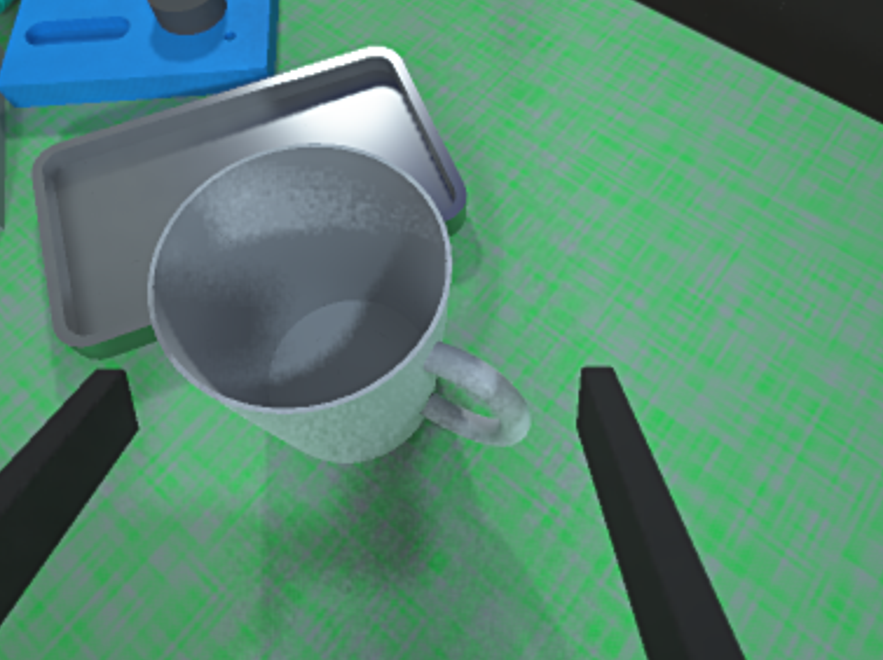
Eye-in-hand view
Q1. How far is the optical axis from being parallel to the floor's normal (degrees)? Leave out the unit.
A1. 22

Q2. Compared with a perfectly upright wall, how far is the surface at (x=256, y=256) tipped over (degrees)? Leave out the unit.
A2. 4

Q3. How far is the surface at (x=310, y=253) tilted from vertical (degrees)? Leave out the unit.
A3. 4

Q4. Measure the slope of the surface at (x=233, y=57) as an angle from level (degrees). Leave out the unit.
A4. 1

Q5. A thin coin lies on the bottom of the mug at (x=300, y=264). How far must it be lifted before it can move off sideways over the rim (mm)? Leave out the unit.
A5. 103

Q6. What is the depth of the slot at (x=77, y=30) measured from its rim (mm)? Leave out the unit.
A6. 7

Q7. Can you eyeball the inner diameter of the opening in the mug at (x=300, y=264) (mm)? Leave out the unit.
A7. 85

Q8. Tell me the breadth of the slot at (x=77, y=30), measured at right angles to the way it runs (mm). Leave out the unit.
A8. 18

